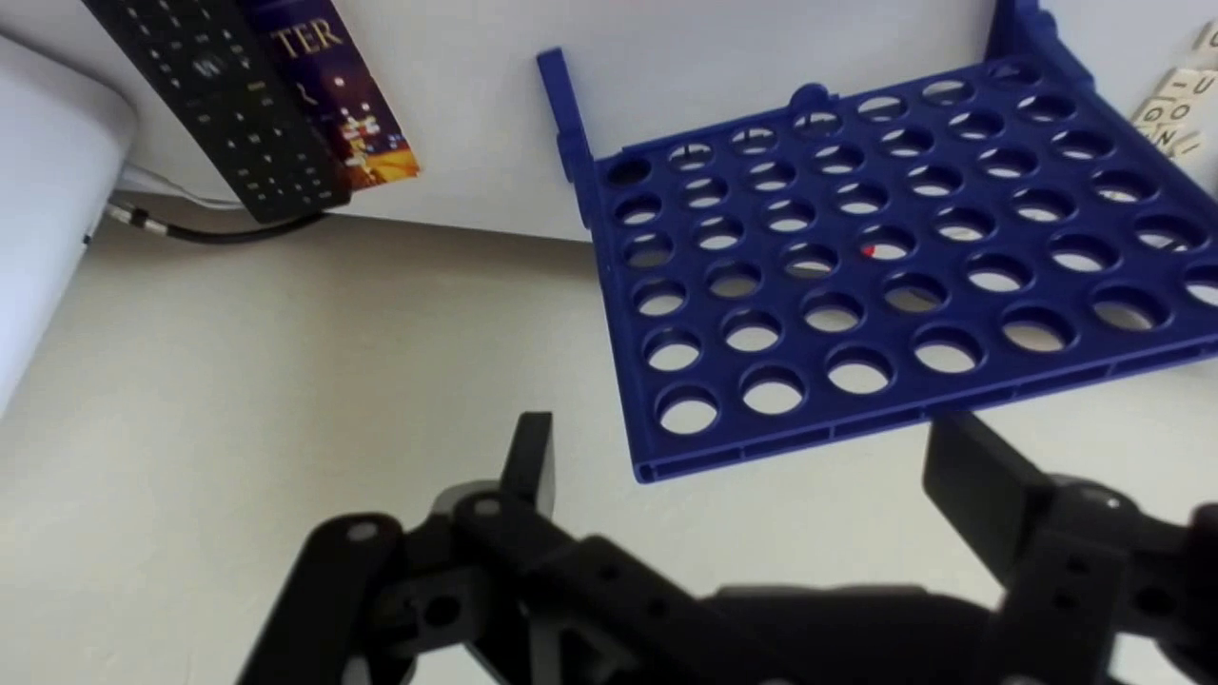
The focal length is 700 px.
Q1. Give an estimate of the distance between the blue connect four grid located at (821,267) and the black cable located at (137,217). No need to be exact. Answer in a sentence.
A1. A straight line from the blue connect four grid located at (821,267) to the black cable located at (137,217) would be 15 in long.

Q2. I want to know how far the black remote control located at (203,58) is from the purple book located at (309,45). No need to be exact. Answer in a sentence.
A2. The distance from the black remote control located at (203,58) to the purple book located at (309,45) is 2 in.

